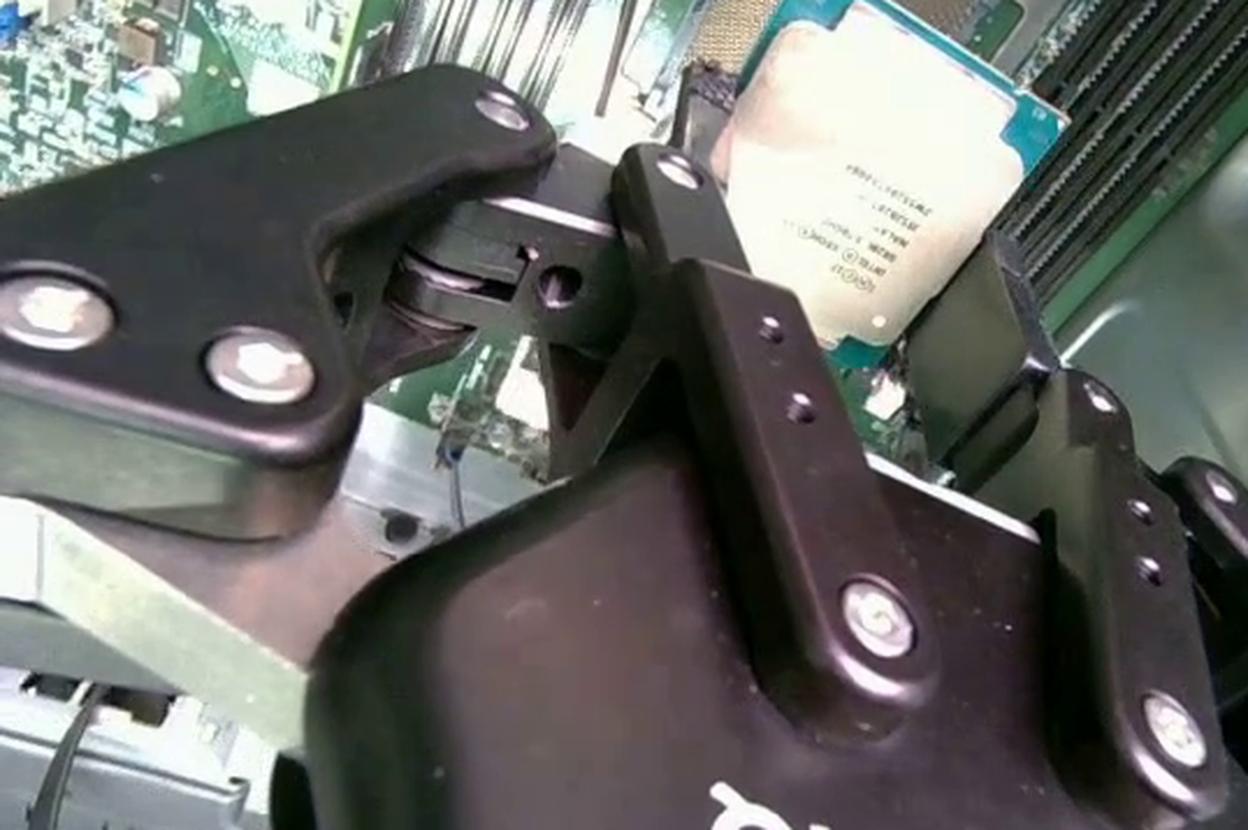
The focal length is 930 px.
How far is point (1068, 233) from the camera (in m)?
0.214
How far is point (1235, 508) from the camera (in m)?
0.108
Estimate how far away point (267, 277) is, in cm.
6.5
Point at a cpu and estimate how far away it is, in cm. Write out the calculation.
Pixel: (905, 130)
Edges: (741, 95), (970, 252)
Size in the image = √((970 - 741)² + (252 - 95)²) = 278 px
Actual size ≈ 4.0 cm
Depth = focal length × actual size / size in the image = 930 × 4.0 / 278 = 13.4 cm
